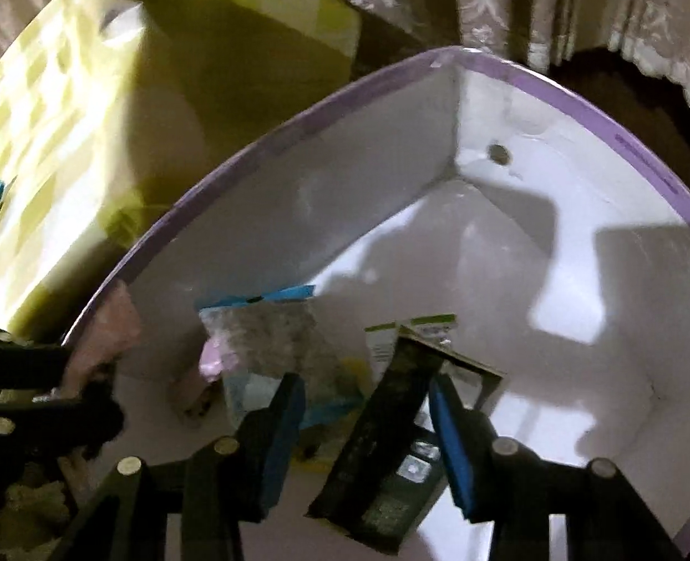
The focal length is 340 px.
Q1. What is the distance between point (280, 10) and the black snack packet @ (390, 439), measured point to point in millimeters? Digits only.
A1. 361

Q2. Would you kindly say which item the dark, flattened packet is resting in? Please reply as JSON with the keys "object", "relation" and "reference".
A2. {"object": "dark flattened packet", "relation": "in", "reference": "white container with a purple rim"}

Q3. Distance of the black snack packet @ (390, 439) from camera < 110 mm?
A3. No.

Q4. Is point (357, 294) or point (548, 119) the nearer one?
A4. point (548, 119)

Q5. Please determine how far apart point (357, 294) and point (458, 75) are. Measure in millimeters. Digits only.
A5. 154

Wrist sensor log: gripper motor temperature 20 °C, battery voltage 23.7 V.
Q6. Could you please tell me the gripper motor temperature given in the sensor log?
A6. The gripper motor temperature is 20 °C.

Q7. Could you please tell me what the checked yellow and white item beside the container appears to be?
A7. A checked cloth

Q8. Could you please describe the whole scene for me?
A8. A black gripper reaches over a white container with a purple rim, which holds a few crumpled packets and wrappers. A yellow and white checked cloth lies beside the container, and pale patterned fabric hangs in the background. Bright light casts strong shadows across the container's inside.

